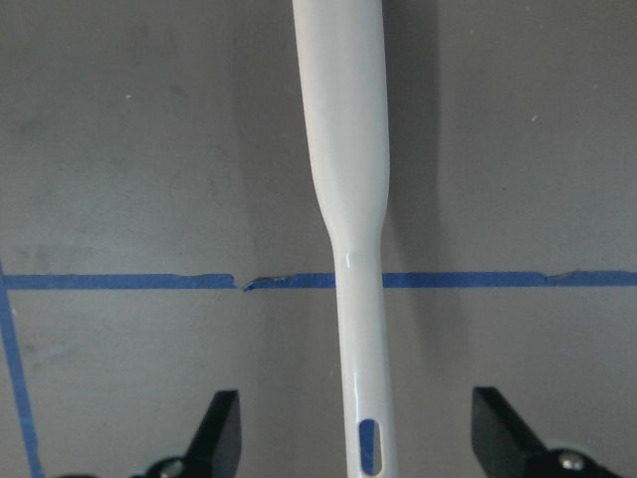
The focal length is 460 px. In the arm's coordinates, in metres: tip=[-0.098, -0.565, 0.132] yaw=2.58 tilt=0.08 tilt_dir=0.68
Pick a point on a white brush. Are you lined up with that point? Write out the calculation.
White brush: at (339, 32)
Going straight down, the gripper lands at: (349, 333)
Gap right in the image ≈ -0.002 m
Gap up in the image ≈ 0.139 m
Image right, in the arm's axes = (cos(yaw), sin(yaw)) = (cos(2.58), sin(2.58)) = (-0.846, 0.533)
Image up, in the arm's axes = (-sin(yaw), cos(yaw)) = (-0.533, -0.846)
Move = gap right × image right + gap up × image up = -0.002 × (-0.846, 0.533) + 0.139 × (-0.533, -0.846) = (-0.072, -0.119) m
Goal = tip + move = (-0.098, -0.565) + (-0.072, -0.119) = (-0.170, -0.684) m
Length of the move = √((-0.072)² + (-0.119)²) = 0.139 m
Lined up (within 0.02 m)? 0.139 ≥ 0.02, so no
